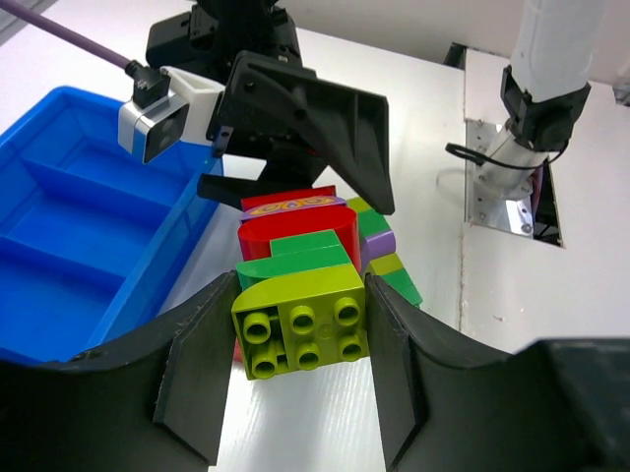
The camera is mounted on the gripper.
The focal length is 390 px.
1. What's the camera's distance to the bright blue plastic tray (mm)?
417 millimetres.
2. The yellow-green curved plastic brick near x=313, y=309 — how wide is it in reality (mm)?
44 millimetres.
